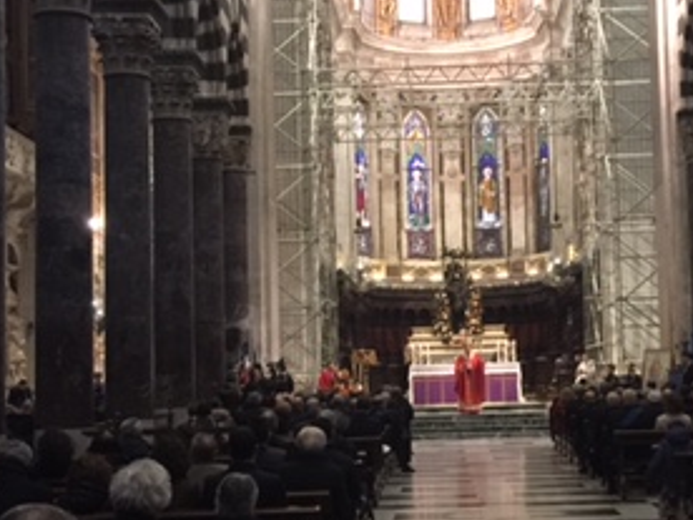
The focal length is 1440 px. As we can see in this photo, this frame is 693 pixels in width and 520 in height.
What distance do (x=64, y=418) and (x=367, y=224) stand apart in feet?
117

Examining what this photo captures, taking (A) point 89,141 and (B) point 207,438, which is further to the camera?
(A) point 89,141

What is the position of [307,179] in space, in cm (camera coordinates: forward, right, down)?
(3529, -94, -195)

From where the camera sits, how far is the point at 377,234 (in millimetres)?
50316

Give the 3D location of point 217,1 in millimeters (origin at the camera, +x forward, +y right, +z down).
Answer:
(25297, -2236, -4489)

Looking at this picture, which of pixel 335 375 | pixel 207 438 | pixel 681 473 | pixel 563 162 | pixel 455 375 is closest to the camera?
pixel 207 438

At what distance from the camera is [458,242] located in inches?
1998

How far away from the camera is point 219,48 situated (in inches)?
986

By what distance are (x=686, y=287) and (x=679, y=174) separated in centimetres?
230

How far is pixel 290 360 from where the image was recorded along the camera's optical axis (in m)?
36.1

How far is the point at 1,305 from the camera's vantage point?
38.0 ft

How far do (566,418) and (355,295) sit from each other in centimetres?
2199

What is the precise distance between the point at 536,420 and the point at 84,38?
20753 millimetres

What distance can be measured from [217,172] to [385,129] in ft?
87.2

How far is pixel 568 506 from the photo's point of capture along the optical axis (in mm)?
15956

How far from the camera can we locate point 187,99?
22.3 meters

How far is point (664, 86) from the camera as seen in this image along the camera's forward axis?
96.4ft

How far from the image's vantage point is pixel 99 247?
30.3 meters

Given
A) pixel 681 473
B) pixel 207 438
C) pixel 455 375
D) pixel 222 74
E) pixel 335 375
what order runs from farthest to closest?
1. pixel 455 375
2. pixel 335 375
3. pixel 222 74
4. pixel 681 473
5. pixel 207 438

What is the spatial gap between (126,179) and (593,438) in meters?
7.05

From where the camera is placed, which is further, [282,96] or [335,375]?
[282,96]

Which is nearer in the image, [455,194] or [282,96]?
[282,96]

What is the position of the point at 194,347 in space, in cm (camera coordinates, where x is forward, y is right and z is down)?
(2233, -233, 136)
